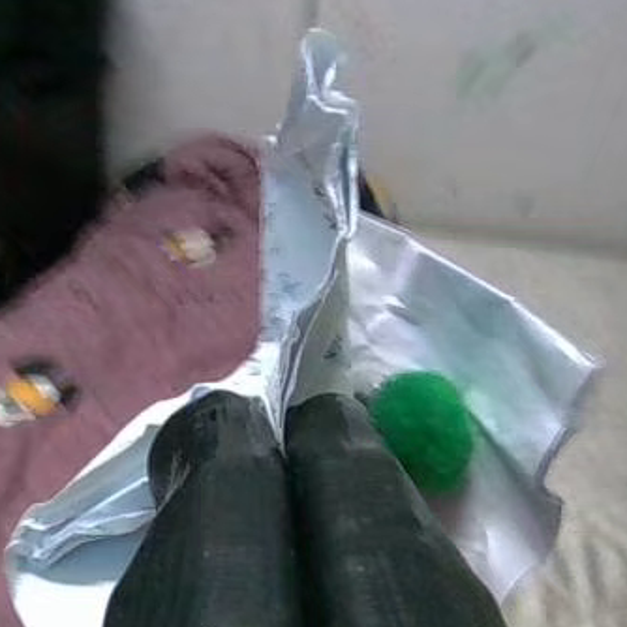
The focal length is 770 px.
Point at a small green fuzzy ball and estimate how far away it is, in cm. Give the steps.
Location: (417, 408)
Edges: (395, 376), (464, 480)
Apparent size = √((464 − 395)² + (480 − 376)²) = 125 px
Actual size ≈ 1.9 cm
Depth = focal length × actual size ÷ apparent size = 770 × 1.9 ÷ 125 = 11.7 cm
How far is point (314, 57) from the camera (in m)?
0.098
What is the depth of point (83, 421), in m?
0.815
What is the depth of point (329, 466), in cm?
7.7
